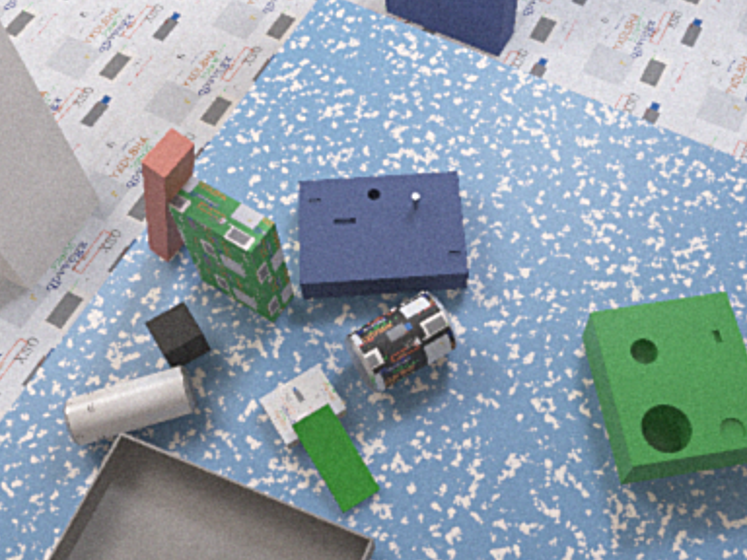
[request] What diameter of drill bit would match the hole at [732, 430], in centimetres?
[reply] Approximately 2.7 cm
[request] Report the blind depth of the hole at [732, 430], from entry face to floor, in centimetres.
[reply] Approximately 0.6 cm
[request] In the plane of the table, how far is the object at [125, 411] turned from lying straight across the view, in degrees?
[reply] Approximately 16 degrees
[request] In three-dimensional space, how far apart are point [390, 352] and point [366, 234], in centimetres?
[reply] Approximately 17.0 cm
